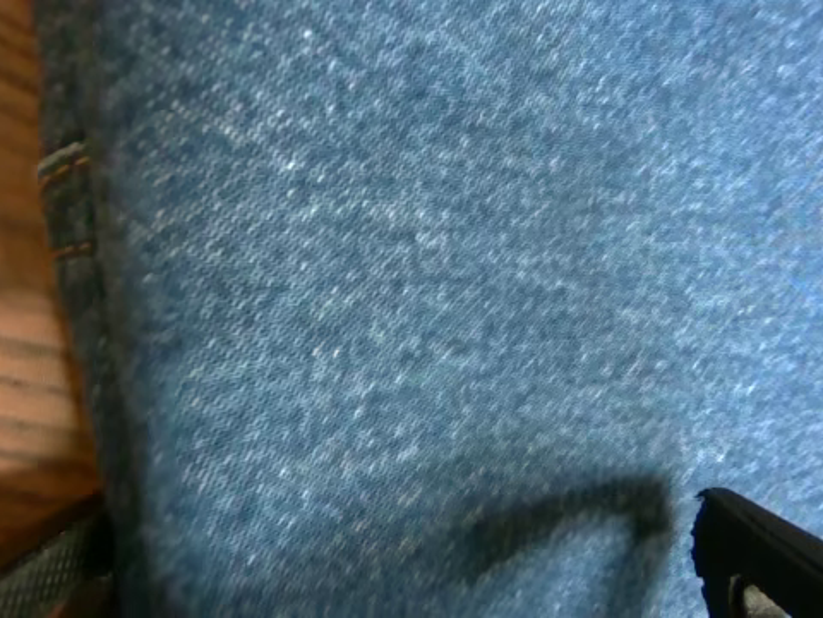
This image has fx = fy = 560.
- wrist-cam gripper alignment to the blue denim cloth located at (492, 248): 11 mm to the right; 45 mm up.
